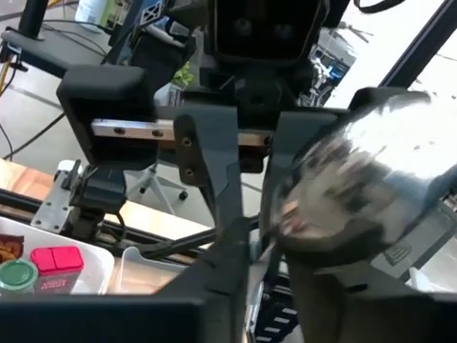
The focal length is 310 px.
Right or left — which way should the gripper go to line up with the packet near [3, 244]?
Left
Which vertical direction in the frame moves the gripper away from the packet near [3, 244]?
Up
